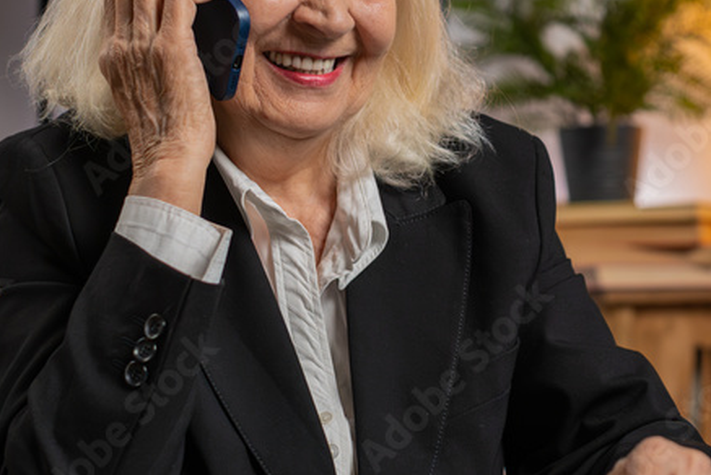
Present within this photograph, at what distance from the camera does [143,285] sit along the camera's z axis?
1.27 metres

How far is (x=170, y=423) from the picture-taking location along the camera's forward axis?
1.27 metres

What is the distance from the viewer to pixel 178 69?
145 centimetres

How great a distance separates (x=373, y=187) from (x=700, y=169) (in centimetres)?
198

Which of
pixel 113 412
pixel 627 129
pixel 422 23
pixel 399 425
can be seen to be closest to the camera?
pixel 113 412

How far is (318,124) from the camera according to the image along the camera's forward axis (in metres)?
1.58

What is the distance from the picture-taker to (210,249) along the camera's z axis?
4.32 feet

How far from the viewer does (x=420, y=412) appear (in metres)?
1.49

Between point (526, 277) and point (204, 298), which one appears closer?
point (204, 298)

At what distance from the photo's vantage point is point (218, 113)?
160 cm

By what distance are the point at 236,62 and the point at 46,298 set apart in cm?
26

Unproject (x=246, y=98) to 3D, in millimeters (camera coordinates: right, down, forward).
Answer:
(-103, -132, 1561)

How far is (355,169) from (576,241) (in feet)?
4.46

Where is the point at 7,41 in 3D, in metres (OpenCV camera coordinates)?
(-0.62, -0.35, 3.00)

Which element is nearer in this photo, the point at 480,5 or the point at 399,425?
the point at 399,425

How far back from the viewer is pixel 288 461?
1405 mm

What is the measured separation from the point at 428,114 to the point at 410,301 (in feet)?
0.90

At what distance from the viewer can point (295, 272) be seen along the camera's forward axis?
61.0 inches

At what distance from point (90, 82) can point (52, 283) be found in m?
0.27

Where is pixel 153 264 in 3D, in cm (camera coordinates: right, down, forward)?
(-15, 2, 127)

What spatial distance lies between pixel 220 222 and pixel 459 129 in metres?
0.33

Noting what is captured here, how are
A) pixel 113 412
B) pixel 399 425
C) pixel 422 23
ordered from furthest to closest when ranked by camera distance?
pixel 422 23 > pixel 399 425 > pixel 113 412

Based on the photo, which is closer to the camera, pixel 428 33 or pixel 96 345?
pixel 96 345
